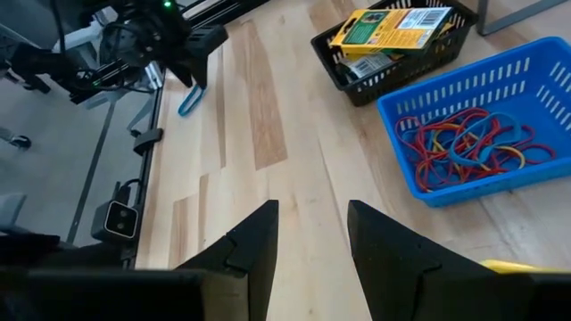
Question: Please estimate how far the blue bin seen at x=516, y=84 lies ahead of the gripper tips along its pointing axis.
Answer: About 18.6 centimetres along the axis.

Question: Please estimate how far the black bin seen at x=363, y=89 lies ahead of the gripper tips along its pointing axis.
Answer: About 24.1 centimetres along the axis.

Question: On which side, left or right, of the fingers is the blue bin seen at x=516, y=84?
Answer: My answer: right.

Question: Report the horizontal and vertical correction that brings the gripper in line with the black bin seen at x=363, y=89.
Answer: Jog 7.7 centimetres to the right and 1.8 centimetres up.

Question: How far above or below the gripper's pointing line does the blue bin seen at x=516, y=84 sit in the in-hand camera?
Answer: Nudge it 3.0 centimetres up.

